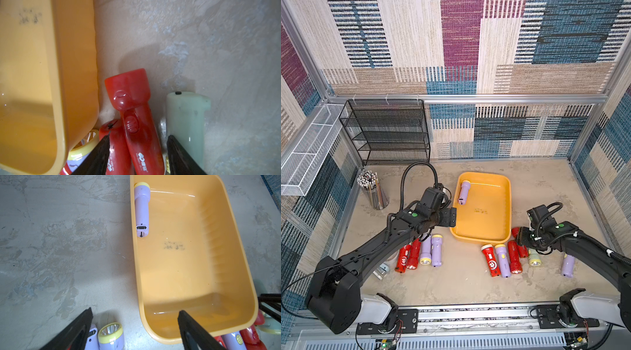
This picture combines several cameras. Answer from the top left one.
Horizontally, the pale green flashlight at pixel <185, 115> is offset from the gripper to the right.
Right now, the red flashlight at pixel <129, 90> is 48 mm from the gripper tips.
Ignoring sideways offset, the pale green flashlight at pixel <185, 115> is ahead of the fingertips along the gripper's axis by 6 mm.
